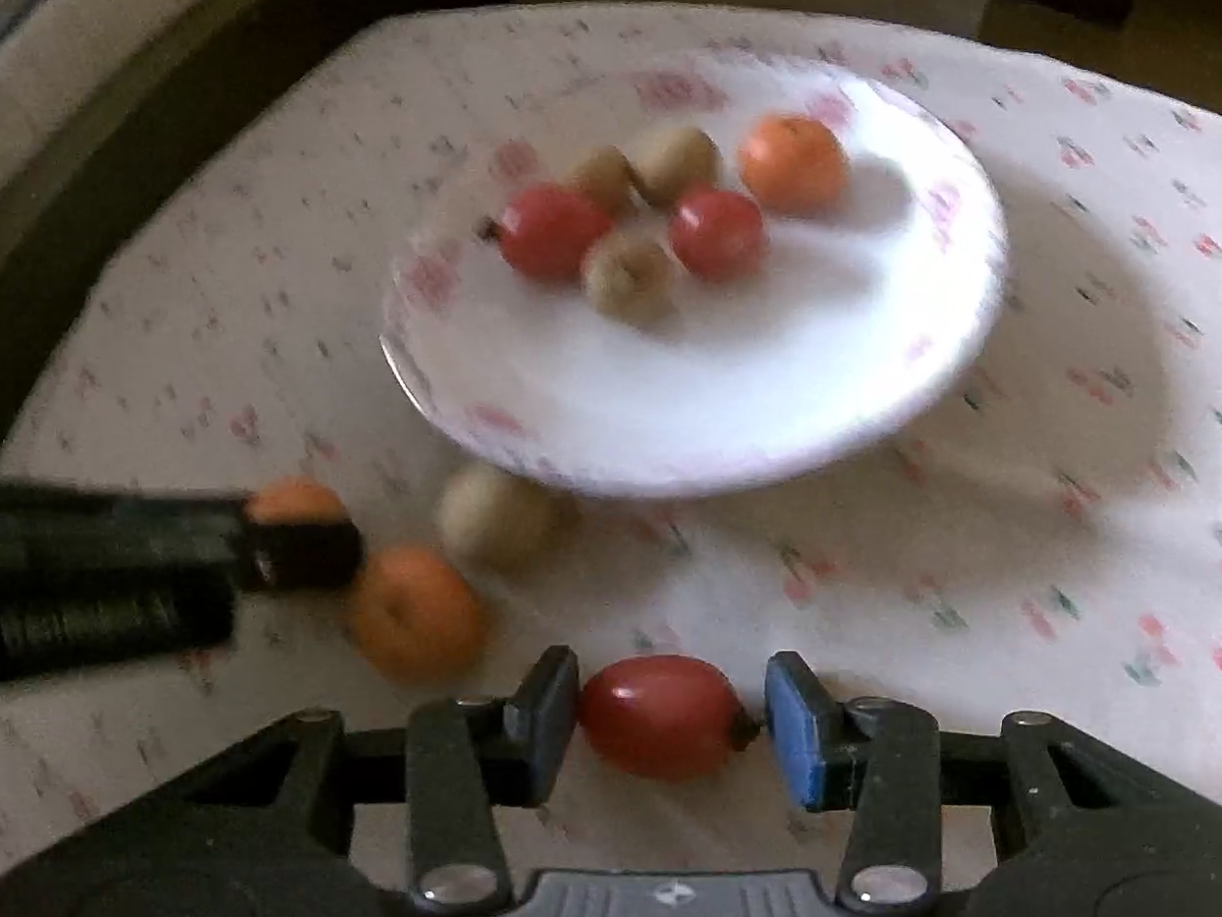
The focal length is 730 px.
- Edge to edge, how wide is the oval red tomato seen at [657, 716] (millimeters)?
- 28 mm or so.
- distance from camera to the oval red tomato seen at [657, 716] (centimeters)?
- 12.9 cm.
